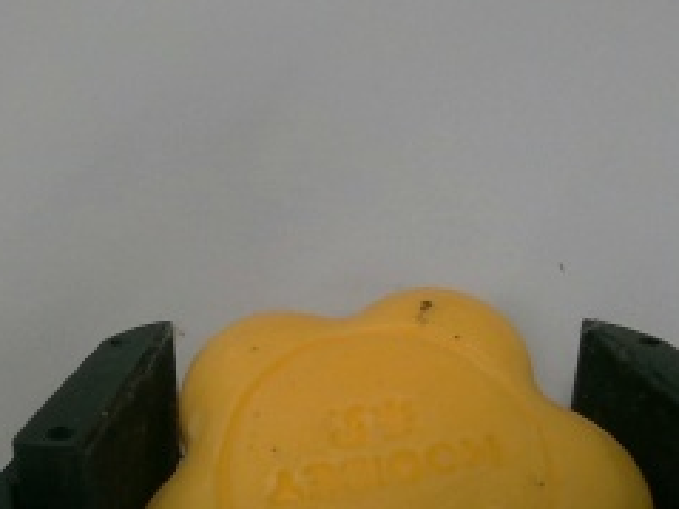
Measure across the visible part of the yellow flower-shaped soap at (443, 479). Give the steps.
Physical size ≈ 5.8 cm
Edges: (171, 479), (640, 479)
Apparent size = 640 - 171 = 469 px
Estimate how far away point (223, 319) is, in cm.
12.7
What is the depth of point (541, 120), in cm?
14.3
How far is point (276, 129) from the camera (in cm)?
14.6
